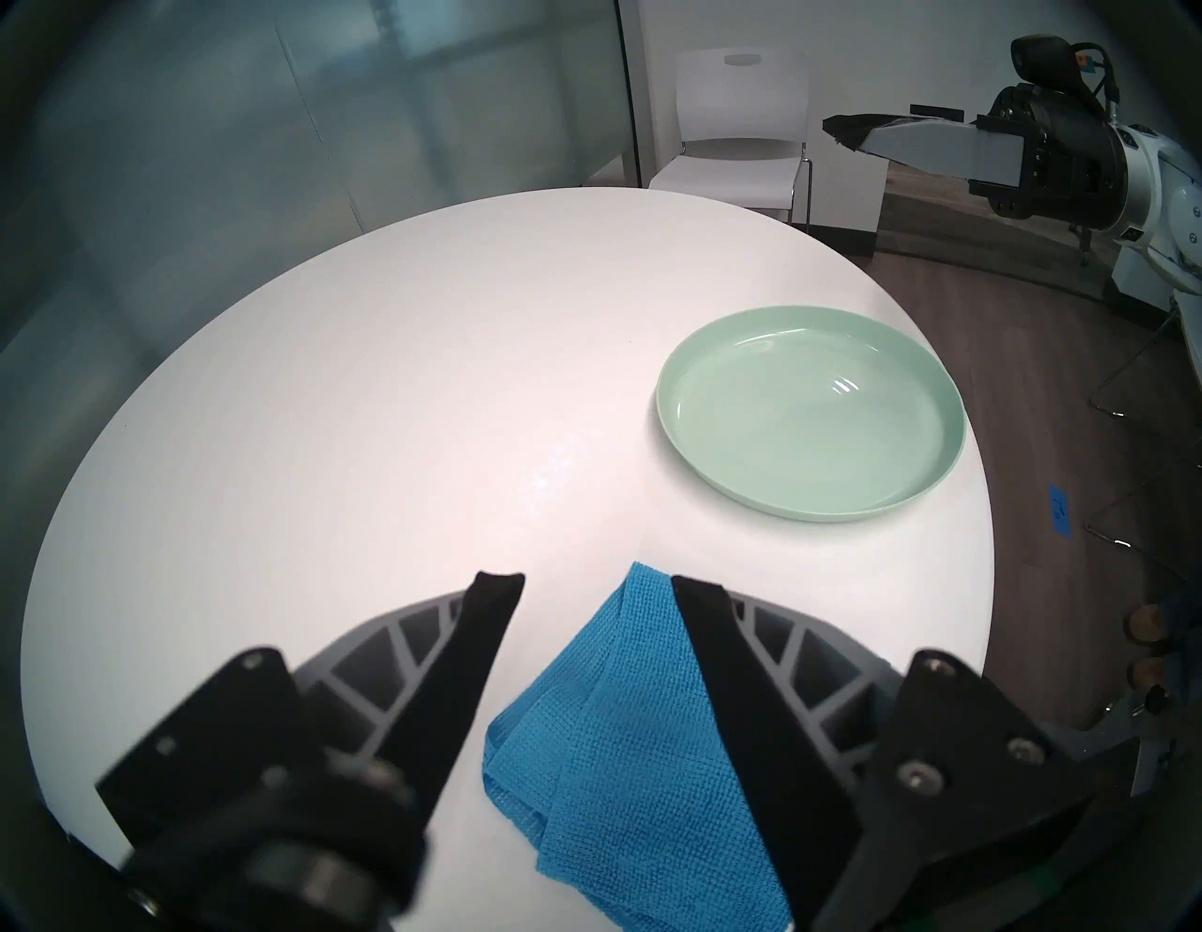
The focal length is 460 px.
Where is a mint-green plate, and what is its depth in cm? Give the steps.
Position in the image: (811, 412)
Endpoints: (659, 379), (962, 446)
Size in pixels = sqrt((962 - 659)^2 + (446 - 379)^2) = 310 px
True size ≈ 18.7 cm
Depth = focal length * true size / size in pixels = 460 * 18.7 / 310 = 27.7 cm
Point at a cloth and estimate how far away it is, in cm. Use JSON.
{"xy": [607, 762], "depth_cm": 16.4}
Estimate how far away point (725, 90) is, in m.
1.38
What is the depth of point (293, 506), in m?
0.31
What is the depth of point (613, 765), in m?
0.16
